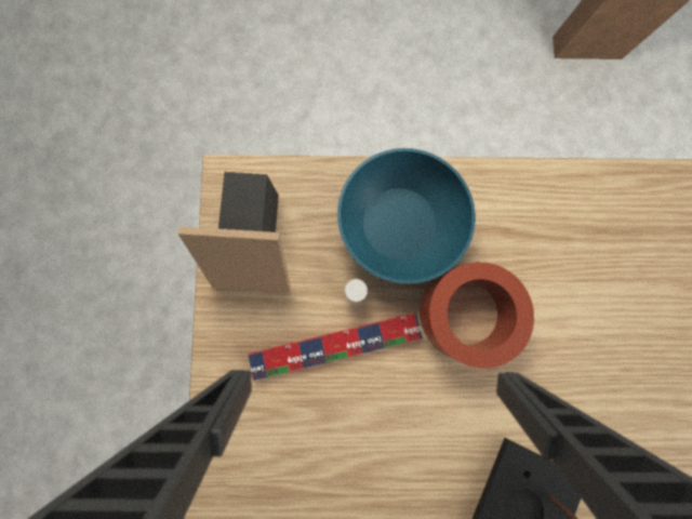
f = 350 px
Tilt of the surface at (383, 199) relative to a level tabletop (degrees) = 1
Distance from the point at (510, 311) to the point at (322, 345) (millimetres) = 216
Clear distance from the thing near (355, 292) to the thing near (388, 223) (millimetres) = 14
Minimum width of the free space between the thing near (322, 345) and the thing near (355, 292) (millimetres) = 29
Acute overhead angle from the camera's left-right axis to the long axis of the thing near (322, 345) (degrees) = 14
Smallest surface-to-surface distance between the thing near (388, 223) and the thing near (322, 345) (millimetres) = 43
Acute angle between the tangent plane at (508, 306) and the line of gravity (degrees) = 0
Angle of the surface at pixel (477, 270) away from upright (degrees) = 90
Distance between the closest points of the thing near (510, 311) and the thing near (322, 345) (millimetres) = 4
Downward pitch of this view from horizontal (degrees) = 83
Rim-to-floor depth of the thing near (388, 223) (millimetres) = 46
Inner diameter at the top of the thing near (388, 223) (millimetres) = 147
